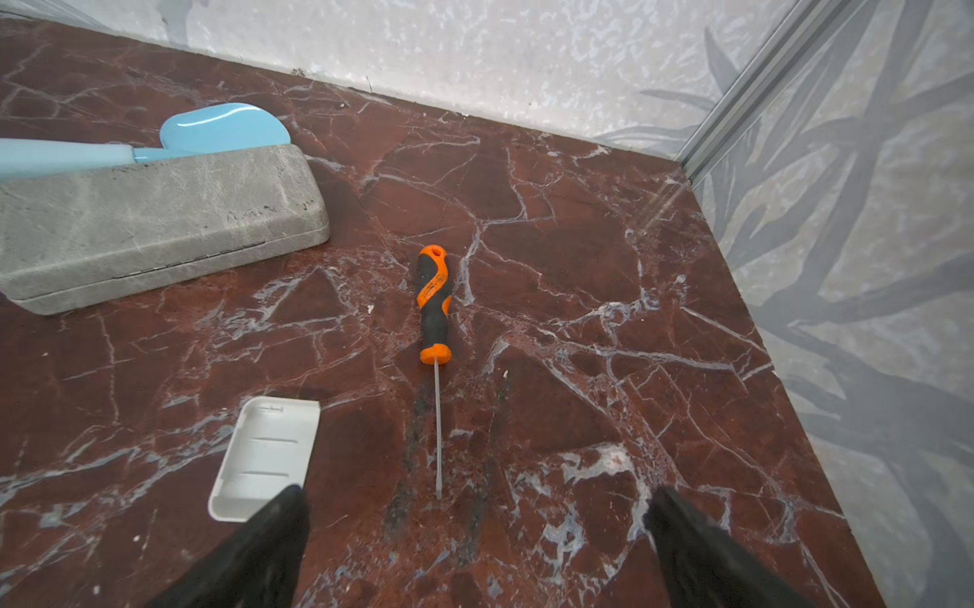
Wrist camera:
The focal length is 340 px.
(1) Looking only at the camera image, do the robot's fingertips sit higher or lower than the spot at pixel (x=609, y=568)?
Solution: Higher.
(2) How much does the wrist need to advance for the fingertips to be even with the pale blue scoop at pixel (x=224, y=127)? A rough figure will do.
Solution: 24 centimetres.
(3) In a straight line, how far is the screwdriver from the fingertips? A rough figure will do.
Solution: 16 centimetres.
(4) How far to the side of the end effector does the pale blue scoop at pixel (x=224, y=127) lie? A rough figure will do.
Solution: Left: 19 centimetres.
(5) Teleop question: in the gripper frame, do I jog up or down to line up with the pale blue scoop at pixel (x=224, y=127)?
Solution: Up.
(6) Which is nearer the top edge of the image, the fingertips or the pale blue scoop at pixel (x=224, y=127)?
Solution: The pale blue scoop at pixel (x=224, y=127).
